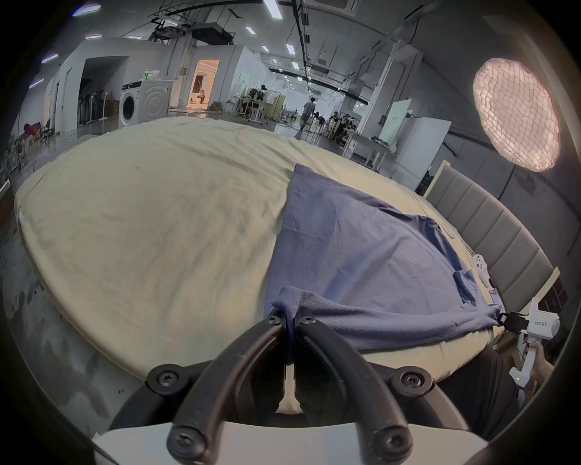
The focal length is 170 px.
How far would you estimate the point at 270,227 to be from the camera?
23.1 centimetres

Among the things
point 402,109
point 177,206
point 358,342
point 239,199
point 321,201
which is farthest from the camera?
point 402,109

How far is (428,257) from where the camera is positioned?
32.5 centimetres

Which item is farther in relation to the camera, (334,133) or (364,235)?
(334,133)

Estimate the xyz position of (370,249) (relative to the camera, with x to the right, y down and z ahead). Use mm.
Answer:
(129, 27, 259)

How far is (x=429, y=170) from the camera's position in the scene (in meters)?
2.148

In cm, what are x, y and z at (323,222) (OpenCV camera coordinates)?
(5.2, -1.7, 27.4)

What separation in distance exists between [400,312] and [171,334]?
0.257 m

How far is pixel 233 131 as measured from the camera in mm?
645

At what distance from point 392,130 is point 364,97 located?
12.798 feet

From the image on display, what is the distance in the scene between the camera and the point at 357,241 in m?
0.268

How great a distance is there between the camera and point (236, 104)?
192.33 inches

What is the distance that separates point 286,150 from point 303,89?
722.0cm

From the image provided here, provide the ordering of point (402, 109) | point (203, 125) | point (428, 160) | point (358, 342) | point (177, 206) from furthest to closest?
point (402, 109), point (428, 160), point (203, 125), point (177, 206), point (358, 342)

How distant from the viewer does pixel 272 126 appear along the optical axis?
4864mm

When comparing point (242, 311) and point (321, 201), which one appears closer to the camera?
point (242, 311)

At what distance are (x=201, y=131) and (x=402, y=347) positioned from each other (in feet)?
2.653

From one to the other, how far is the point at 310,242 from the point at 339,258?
0.146 ft

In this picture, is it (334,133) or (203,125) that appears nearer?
(203,125)

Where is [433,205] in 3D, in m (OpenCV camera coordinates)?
(1.089, -0.216, 1.010)

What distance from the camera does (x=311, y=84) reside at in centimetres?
518.3

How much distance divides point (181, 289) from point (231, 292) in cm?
4.7

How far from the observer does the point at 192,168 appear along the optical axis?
0.292 m
